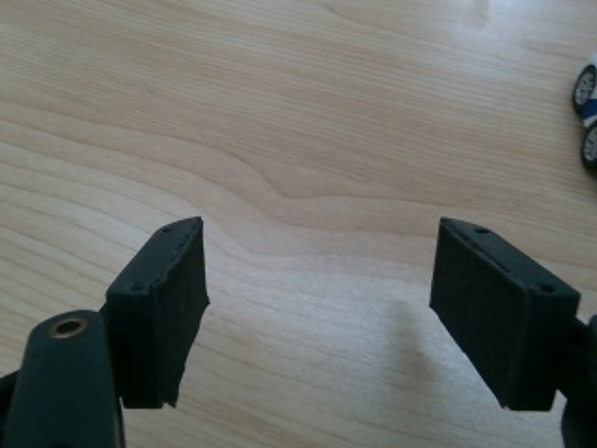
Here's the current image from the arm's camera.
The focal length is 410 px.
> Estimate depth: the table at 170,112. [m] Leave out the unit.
0.173
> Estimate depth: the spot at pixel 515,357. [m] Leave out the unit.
0.071
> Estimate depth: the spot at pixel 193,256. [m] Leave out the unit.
0.089
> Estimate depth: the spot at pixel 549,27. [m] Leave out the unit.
0.185
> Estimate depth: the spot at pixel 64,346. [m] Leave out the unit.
0.060
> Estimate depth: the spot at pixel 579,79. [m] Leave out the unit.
0.160
